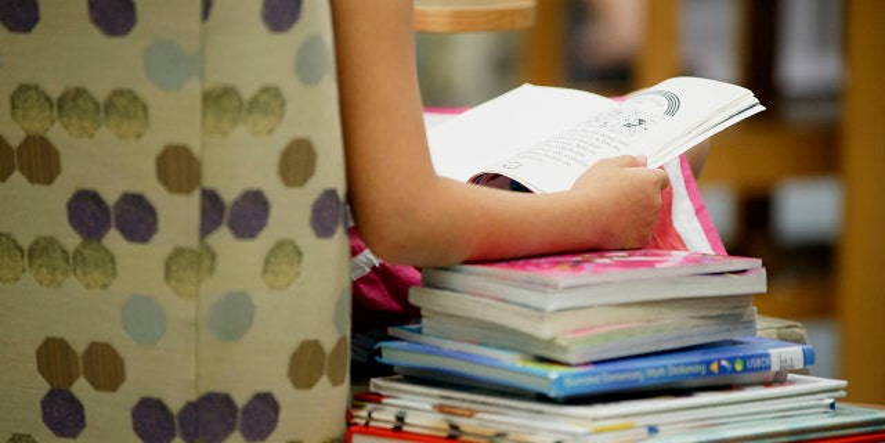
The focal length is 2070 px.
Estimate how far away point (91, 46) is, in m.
1.30
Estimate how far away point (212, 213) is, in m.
1.29
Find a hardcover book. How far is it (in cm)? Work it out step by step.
Location: (606, 370)
Edges: (382, 362), (813, 362)
Size in pixels = 813 - 382 = 431 px
Physical size: about 27.5 cm
Depth = focal length * physical size / size in pixels = 2070 * 27.5 / 431 = 132.1 cm
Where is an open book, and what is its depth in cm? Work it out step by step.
Location: (581, 130)
Edges: (432, 155), (758, 103)
Size in pixels = sqrt((758 - 432)^2 + (155 - 103)^2) = 330 px
Physical size: about 24.3 cm
Depth = focal length * physical size / size in pixels = 2070 * 24.3 / 330 = 152.4 cm
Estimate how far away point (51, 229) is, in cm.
132.2
